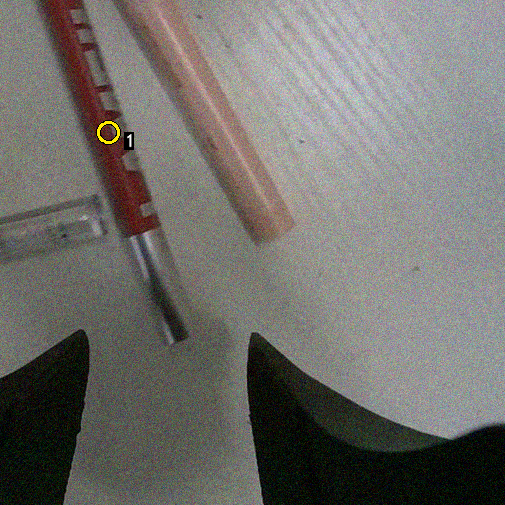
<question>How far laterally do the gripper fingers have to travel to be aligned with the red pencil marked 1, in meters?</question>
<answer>Left: 0.018m</answer>
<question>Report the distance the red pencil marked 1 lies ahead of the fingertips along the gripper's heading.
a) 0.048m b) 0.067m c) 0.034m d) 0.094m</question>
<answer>a) 0.048m</answer>
